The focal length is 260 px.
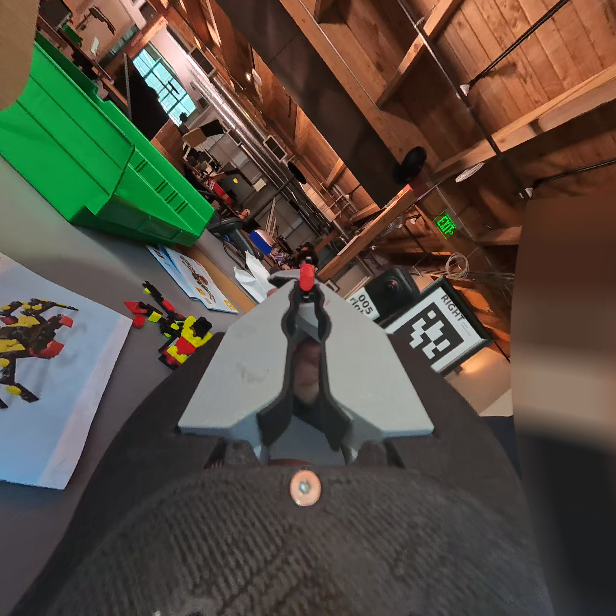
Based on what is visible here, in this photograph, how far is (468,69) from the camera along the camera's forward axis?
2.555m

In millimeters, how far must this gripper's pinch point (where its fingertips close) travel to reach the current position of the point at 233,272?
447

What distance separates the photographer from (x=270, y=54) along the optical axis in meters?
3.321

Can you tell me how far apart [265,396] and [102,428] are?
0.395 feet

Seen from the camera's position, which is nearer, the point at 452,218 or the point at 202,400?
the point at 202,400

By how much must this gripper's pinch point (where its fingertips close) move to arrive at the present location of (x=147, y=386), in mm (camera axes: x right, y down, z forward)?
(-111, 69, 26)

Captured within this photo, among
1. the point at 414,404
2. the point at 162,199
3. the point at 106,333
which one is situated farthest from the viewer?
the point at 162,199

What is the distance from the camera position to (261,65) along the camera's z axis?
496.4cm

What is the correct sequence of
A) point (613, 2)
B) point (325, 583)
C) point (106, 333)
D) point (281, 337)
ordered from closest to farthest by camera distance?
point (325, 583) < point (281, 337) < point (106, 333) < point (613, 2)

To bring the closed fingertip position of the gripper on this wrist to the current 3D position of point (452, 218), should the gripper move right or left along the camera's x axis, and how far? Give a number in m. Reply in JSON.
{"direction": "right", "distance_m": 2.118}

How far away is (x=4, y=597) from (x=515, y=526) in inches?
5.47

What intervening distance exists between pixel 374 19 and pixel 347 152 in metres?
1.308

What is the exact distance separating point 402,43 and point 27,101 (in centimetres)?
406.0

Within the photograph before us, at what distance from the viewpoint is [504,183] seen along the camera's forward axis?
3.178 metres

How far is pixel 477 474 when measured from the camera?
0.055 metres

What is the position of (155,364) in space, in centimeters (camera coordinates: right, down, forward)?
(-11.9, 4.4, 20.1)

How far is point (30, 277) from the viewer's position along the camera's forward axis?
0.168m

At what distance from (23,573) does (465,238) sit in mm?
4767

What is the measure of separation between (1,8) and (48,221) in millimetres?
136

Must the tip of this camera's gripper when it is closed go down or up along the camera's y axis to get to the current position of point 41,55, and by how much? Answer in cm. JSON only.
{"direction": "up", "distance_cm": 20.8}

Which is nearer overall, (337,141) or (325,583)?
(325,583)

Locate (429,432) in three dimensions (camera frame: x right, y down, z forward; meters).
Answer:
(0.030, 0.031, 0.064)

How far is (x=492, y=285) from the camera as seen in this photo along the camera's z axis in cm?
408.7

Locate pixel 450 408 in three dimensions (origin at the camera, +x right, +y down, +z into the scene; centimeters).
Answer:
(3.8, 2.7, 6.9)

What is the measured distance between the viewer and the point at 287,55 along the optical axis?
3.332 metres

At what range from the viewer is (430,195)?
12.535 feet

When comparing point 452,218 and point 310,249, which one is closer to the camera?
point 452,218
